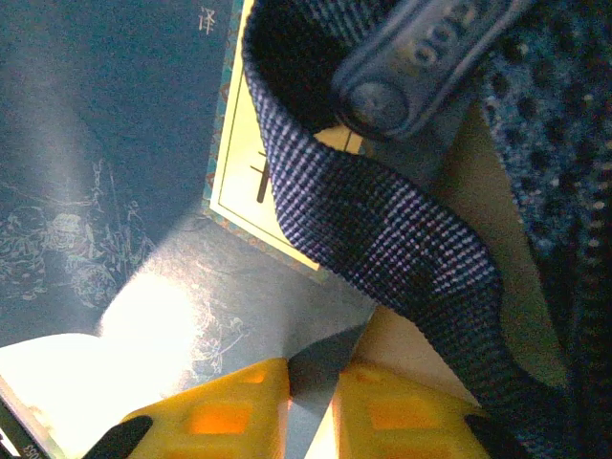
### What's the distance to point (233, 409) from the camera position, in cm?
7.0cm.

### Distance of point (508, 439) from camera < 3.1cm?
No.

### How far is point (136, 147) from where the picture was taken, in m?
0.102m.

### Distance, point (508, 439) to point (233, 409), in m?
0.047m.

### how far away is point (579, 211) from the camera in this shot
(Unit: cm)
5.0cm.

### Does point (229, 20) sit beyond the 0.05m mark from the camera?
Yes.

